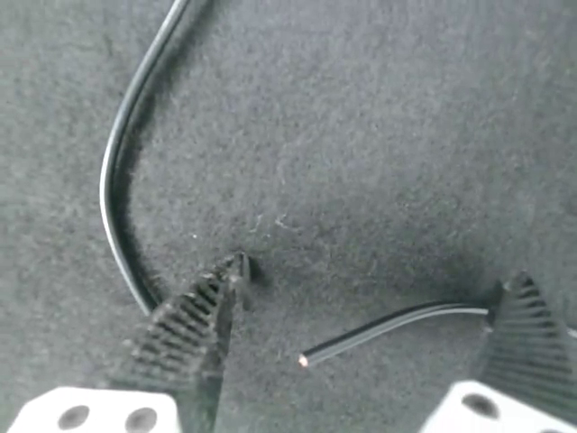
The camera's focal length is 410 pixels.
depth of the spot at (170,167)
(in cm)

Roughly 11cm.

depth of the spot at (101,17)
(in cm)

Roughly 10cm.

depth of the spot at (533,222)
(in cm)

Roughly 12cm.

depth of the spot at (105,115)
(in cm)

Roughly 11cm.

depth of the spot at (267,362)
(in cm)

Roughly 13cm.

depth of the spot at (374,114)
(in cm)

Roughly 11cm.

